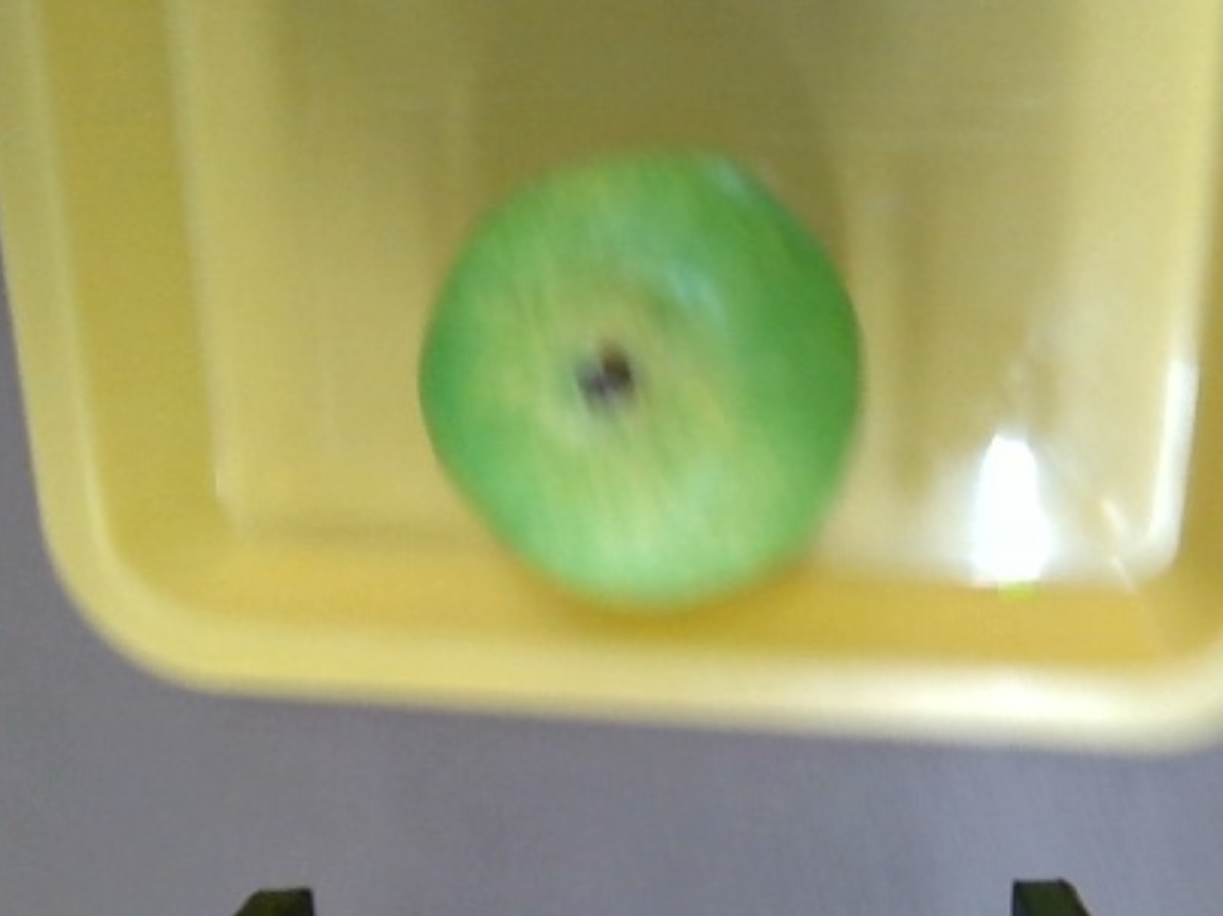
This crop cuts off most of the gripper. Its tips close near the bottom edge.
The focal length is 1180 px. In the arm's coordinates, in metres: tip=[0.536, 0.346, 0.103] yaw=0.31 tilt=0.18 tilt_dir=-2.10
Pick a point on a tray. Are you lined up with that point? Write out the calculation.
Tray: at (676, 689)
Where the gripper would land: (736, 686)
Offset right in the picture ~ -0.013 m
Offset up in the picture ~ -0.001 m
Picture right, in the arm's axes = (cos(yaw), sin(yaw)) = (cos(0.31), sin(0.31)) = (0.952, 0.305)
Picture up, in the arm's axes = (-sin(yaw), cos(yaw)) = (-0.305, 0.952)
Move = offset right * picture right + offset up * picture up = -0.013 * (0.952, 0.305) + (-0.001) * (-0.305, 0.952) = (-0.012, -0.005) m
Target = tip + move = (0.536, 0.346) + (-0.012, -0.005) = (0.524, 0.341) m
Length of the move = sqrt((-0.012)**2 + (-0.005)**2) = 0.013 m
Lined up (within 0.02 m)? 0.013 < 0.02, so yes
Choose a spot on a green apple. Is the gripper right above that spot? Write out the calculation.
Green apple: at (640, 378)
Where the gripper would land: (736, 686)
Offset right in the picture ~ -0.008 m
Offset up in the picture ~ 0.069 m
Picture right, in the arm's axes = (cos(yaw), sin(yaw)) = (cos(0.31), sin(0.31)) = (0.952, 0.305)
Picture up, in the arm's axes = (-sin(yaw), cos(yaw)) = (-0.305, 0.952)
Move = offset right * picture right + offset up * picture up = -0.008 * (0.952, 0.305) + 0.069 * (-0.305, 0.952) = (-0.029, 0.063) m
Target = tip + move = (0.536, 0.346) + (-0.029, 0.063) = (0.507, 0.409) m
Length of the move = sqrt((-0.029)**2 + 0.063**2) = 0.069 m
Lined up (within 0.02 m)? 0.069 >= 0.02, so no
